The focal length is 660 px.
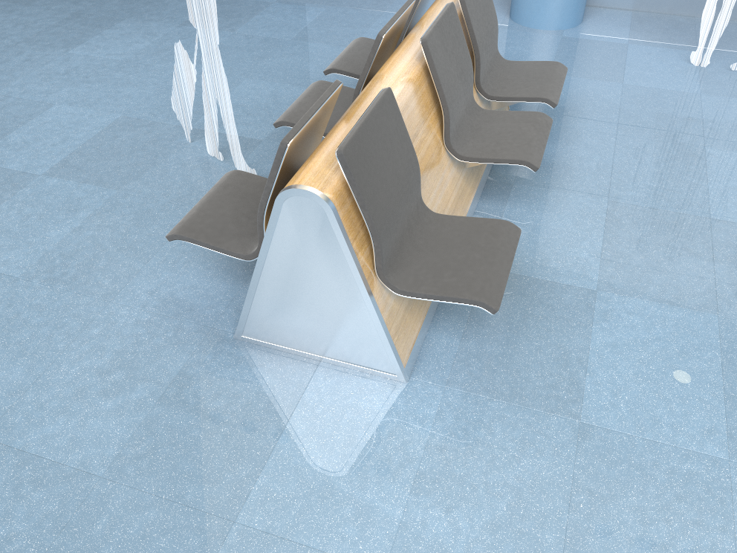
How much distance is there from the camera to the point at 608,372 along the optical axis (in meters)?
2.51

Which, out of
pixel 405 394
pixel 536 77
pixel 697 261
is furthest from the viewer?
pixel 536 77

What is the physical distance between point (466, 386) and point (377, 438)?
0.41m

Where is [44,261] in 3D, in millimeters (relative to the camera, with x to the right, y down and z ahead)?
(-1496, -70, 3050)

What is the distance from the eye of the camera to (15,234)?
3208mm

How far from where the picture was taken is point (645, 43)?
4.98 meters

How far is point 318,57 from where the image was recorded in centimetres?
482

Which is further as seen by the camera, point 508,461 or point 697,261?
point 697,261

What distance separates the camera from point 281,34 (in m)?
5.17

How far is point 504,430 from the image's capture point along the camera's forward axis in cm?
231

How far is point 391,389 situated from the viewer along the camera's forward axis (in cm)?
246

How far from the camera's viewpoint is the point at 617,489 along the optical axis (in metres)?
2.13

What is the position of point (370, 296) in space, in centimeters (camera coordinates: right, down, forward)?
(1, 7, 226)

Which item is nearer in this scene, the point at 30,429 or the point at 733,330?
the point at 30,429

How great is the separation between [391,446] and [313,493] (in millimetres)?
315

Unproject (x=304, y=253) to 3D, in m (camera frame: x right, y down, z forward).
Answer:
(-0.22, -0.08, 2.24)

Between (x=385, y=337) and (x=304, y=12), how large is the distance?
13.3ft

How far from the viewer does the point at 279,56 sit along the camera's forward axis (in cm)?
484

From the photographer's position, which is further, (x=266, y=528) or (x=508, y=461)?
(x=508, y=461)

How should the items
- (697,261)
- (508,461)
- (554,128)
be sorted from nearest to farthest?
(508,461)
(697,261)
(554,128)

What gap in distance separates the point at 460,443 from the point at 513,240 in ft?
2.57

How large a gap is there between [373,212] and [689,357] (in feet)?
4.61

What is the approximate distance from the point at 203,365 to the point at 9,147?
87.8 inches
